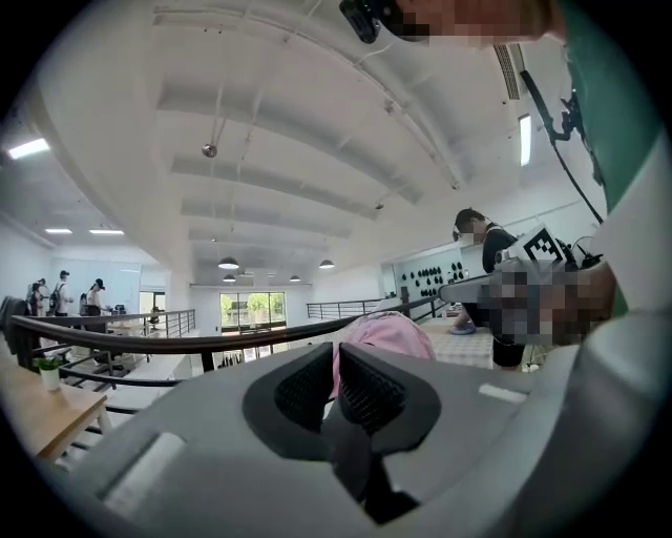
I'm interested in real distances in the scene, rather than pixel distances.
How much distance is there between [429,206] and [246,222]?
5.30 metres

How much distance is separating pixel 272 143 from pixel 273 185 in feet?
3.49

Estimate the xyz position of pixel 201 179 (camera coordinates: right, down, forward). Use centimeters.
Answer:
(-289.7, -187.3, 255.0)

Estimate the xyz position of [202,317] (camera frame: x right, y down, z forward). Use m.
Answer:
(-5.780, 2.264, 5.500)

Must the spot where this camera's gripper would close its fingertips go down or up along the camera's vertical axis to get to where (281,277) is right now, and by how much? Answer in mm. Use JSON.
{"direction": "down", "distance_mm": 508}

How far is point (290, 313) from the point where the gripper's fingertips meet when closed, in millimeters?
7521

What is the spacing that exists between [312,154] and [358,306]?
510.9 centimetres

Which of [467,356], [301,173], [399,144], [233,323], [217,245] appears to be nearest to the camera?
[467,356]

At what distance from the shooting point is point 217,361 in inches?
216.27

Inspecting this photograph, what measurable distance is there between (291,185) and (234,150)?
1500mm

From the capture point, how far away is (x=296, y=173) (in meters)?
3.16

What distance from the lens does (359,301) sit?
5827mm

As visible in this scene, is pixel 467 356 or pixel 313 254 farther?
pixel 313 254

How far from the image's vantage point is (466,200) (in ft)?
10.31

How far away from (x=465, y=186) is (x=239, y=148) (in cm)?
512.1

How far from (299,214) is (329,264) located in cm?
192.0

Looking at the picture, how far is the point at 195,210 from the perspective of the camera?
335.2 cm

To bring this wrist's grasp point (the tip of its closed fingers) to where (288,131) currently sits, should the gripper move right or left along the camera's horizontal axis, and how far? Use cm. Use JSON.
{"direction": "left", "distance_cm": 72.6}

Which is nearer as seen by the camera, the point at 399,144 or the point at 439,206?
the point at 399,144

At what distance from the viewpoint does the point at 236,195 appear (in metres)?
3.42

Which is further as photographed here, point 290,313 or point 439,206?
point 290,313

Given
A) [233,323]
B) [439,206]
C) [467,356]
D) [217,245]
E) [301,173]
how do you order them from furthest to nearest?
[233,323], [217,245], [439,206], [301,173], [467,356]

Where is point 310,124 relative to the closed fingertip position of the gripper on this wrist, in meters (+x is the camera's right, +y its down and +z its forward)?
(-0.398, -2.252, 1.854)

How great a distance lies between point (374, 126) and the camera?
203.3cm

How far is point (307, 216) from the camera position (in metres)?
4.94

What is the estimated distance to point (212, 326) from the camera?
5.66m

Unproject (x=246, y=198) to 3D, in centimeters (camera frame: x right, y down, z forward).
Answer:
(-228.5, -174.0, 357.3)
